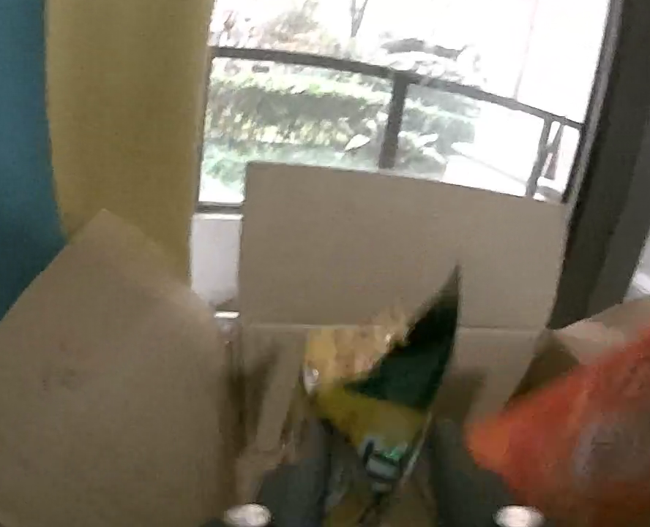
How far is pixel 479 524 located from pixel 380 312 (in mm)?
264

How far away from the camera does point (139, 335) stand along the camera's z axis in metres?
0.207

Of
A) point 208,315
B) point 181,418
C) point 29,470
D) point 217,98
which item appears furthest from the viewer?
point 217,98

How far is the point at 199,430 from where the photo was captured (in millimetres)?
201

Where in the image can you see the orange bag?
(613, 427)

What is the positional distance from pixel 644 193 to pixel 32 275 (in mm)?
456

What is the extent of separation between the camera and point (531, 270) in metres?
0.349

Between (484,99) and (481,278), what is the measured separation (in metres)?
1.685

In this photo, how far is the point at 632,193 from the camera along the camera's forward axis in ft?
1.057

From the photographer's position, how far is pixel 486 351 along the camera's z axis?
0.357 metres

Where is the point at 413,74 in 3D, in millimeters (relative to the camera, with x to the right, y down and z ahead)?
(339, -782, 1694)

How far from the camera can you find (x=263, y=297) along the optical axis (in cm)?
31.6

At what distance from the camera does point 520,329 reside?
1.176ft

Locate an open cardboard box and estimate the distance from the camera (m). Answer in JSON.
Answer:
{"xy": [395, 245], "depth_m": 0.325}

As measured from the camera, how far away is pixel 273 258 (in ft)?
1.024

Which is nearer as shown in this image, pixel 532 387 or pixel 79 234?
pixel 79 234

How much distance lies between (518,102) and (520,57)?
0.816 ft

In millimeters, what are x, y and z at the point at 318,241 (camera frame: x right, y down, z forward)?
(-5, -15, 315)

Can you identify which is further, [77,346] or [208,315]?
[208,315]
